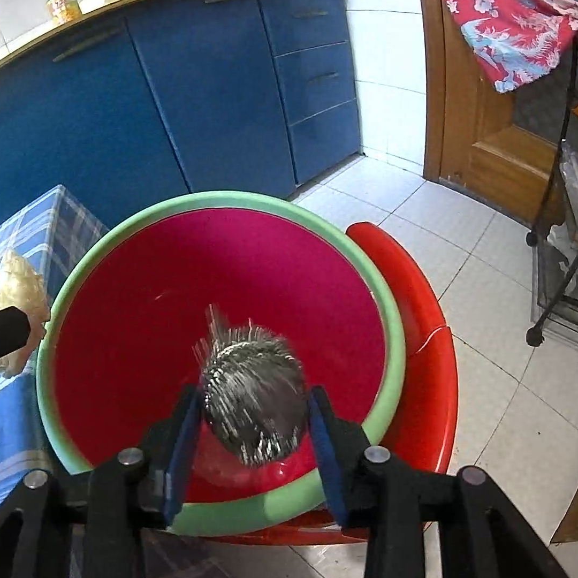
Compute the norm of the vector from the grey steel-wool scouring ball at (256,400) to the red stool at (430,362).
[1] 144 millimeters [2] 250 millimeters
[1]

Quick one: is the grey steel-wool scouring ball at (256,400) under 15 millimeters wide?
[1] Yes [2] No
[2]

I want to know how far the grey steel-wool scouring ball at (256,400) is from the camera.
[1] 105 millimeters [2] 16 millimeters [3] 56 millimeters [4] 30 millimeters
[1]

